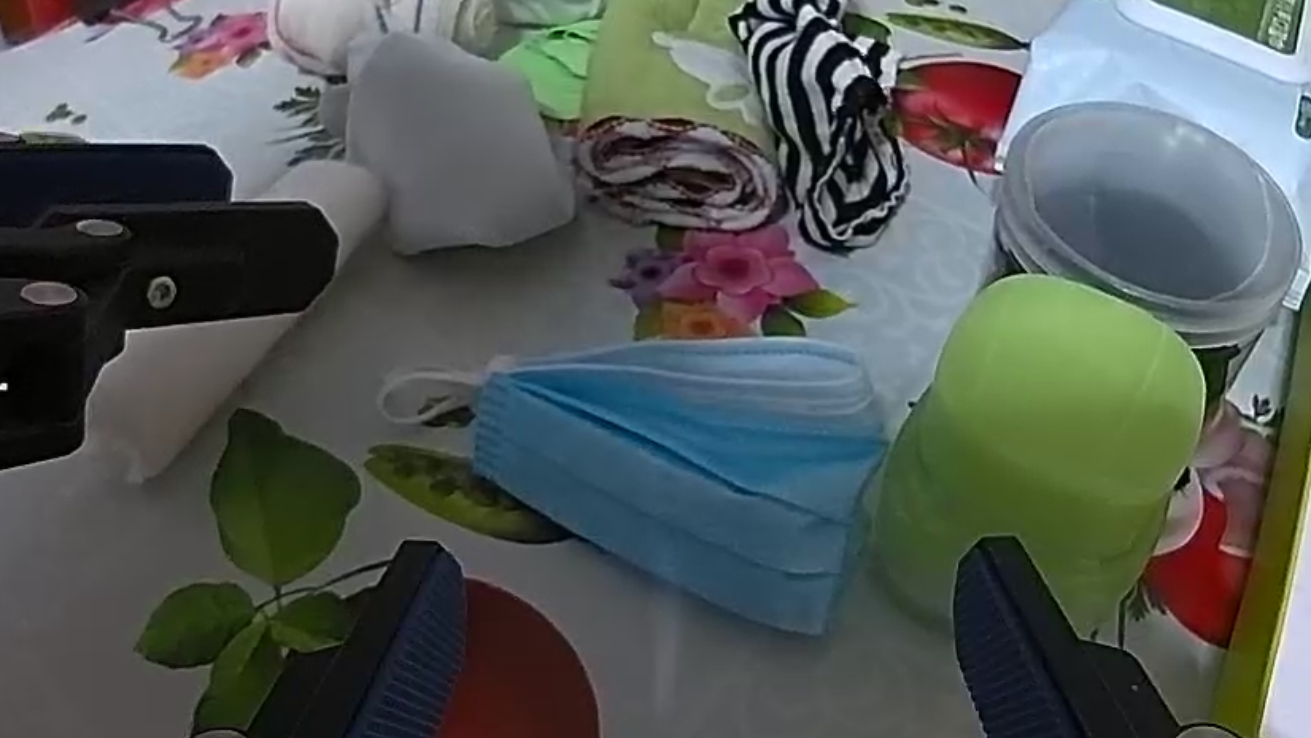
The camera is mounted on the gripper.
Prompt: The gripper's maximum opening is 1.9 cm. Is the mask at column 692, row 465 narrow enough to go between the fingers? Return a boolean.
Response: false

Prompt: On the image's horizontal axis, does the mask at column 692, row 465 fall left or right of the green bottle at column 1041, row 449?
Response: left

